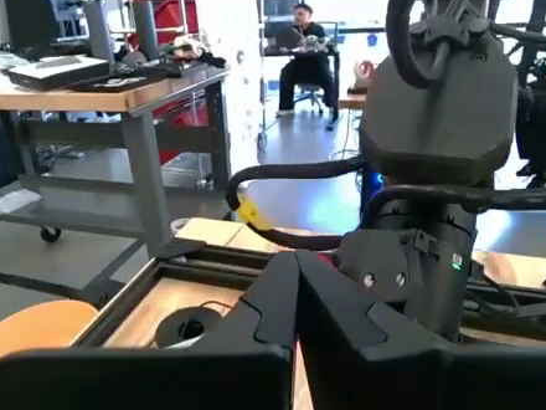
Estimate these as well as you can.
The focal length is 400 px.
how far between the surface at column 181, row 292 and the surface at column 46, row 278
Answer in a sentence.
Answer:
As the crow flies, the surface at column 181, row 292 to the surface at column 46, row 278 is 178.2 cm.
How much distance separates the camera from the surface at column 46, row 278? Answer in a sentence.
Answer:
The picture puts the surface at column 46, row 278 at a depth of 200.2 cm.
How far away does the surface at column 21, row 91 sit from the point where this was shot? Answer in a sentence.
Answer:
Relative to the camera, the surface at column 21, row 91 sits at a depth of 109.9 cm.
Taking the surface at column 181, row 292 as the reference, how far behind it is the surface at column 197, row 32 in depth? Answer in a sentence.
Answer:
The distance from the camera to the surface at column 197, row 32 minus the distance to the surface at column 181, row 292 comes out to 182.3 cm.
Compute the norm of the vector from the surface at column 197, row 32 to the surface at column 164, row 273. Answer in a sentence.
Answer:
Going straight from the surface at column 197, row 32 to the surface at column 164, row 273 covers 214.3 cm.
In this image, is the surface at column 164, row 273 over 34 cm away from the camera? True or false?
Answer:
true
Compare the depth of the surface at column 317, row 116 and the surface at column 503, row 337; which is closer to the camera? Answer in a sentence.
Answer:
In this photo, of the surface at column 317, row 116 and the surface at column 503, row 337, the one closer to the camera is the surface at column 503, row 337.
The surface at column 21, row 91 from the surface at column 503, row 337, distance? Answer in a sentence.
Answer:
The actual distance between the surface at column 21, row 91 and the surface at column 503, row 337 is close to 125.3 cm.
